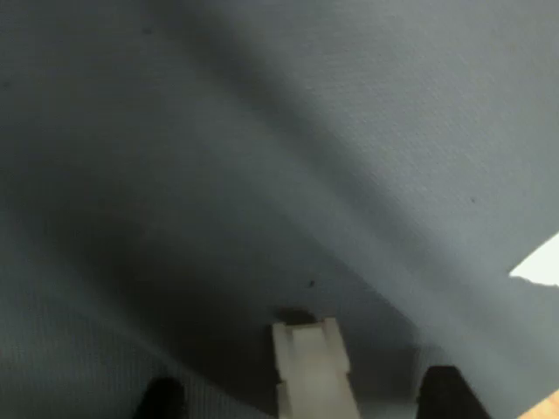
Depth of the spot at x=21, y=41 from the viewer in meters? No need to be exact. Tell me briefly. About 0.07 m.
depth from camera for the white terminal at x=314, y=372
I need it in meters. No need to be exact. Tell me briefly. 0.09 m from the camera.
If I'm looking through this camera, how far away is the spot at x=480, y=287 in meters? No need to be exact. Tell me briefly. Close to 0.10 m.
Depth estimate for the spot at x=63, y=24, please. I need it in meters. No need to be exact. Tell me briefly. 0.07 m or so.
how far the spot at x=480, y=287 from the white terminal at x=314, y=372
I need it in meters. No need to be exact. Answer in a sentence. My estimate is 0.04 m.
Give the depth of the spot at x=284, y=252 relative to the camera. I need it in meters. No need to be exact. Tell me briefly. Roughly 0.09 m.
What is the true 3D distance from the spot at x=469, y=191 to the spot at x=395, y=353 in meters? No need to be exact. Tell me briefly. About 0.04 m.
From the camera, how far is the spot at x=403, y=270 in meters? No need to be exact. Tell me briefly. About 0.10 m.
